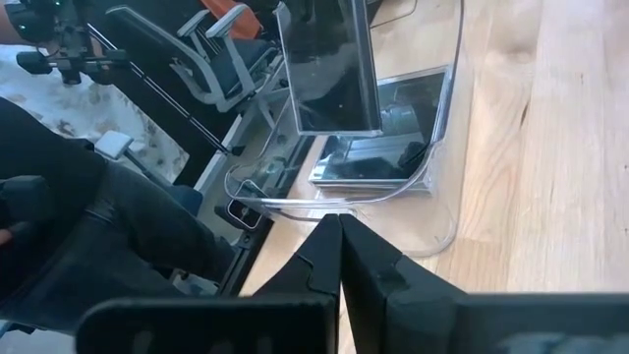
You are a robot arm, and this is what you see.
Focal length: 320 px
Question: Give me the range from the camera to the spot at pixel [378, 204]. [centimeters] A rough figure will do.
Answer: about 30cm

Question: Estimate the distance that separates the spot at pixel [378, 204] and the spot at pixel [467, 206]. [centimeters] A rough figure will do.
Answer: about 8cm

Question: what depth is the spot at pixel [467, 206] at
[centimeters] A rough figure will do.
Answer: about 25cm

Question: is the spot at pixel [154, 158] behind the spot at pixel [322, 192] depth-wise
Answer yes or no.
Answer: yes

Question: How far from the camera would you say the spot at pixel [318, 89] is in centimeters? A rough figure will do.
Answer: about 29cm

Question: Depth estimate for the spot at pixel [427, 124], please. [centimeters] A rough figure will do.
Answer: about 32cm

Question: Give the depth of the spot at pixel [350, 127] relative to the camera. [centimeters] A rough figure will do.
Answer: about 29cm

